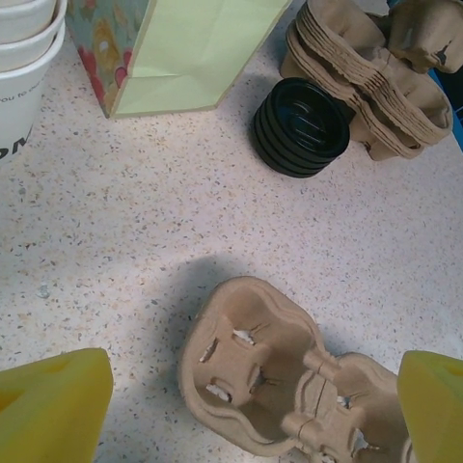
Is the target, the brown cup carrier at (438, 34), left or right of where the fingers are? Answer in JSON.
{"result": "right"}
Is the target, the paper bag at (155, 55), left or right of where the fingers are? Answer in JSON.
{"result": "left"}
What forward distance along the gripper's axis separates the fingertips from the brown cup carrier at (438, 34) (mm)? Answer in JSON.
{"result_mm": 357}
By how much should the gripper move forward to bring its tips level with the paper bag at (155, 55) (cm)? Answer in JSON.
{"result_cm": 21.6}
